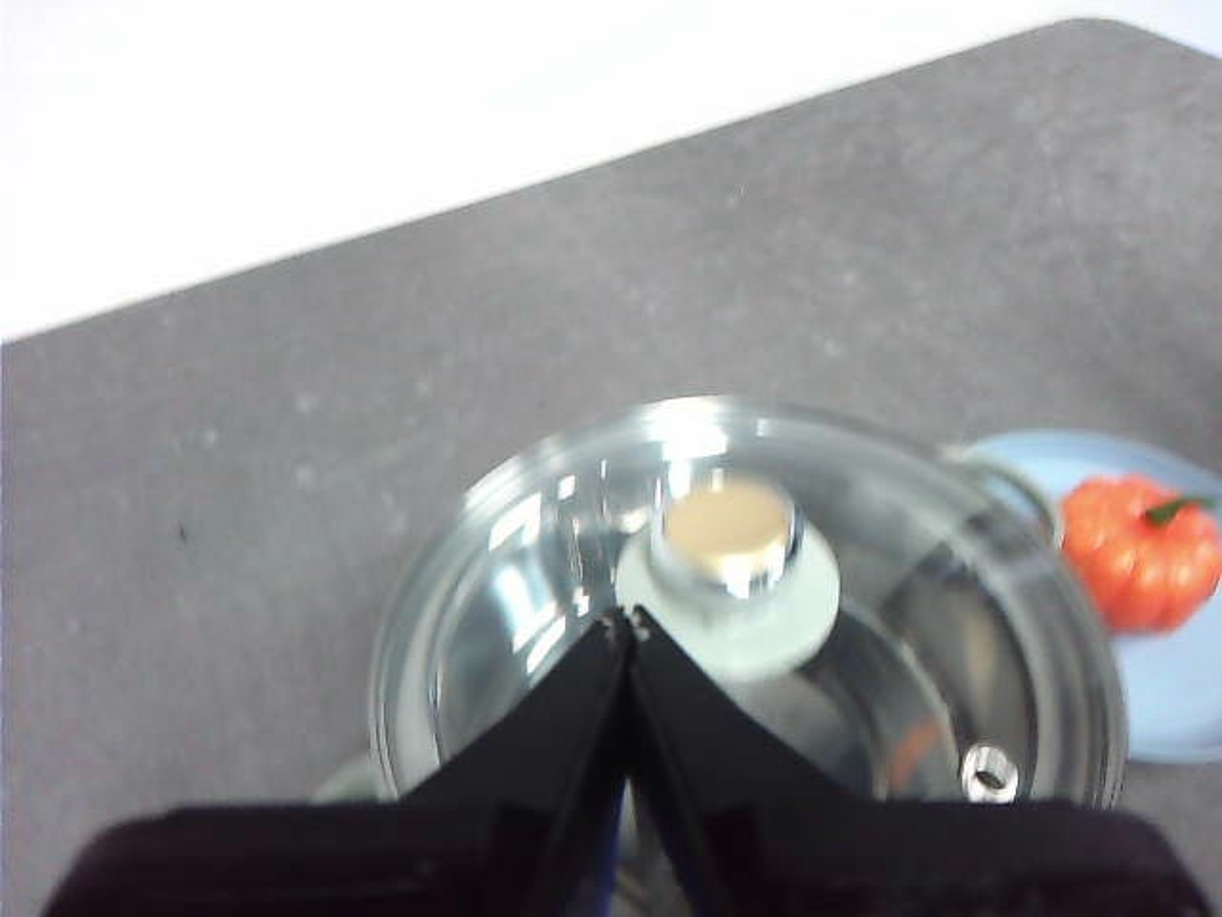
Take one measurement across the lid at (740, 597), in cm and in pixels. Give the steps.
Actual size ≈ 24.1 cm
Endpoints: (401, 591), (1085, 604)
Size in the image = √((1085 − 401)² + (604 − 591)²) = 684 px
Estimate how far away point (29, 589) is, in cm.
51.2
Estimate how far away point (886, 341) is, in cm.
61.6
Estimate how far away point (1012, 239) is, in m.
0.690
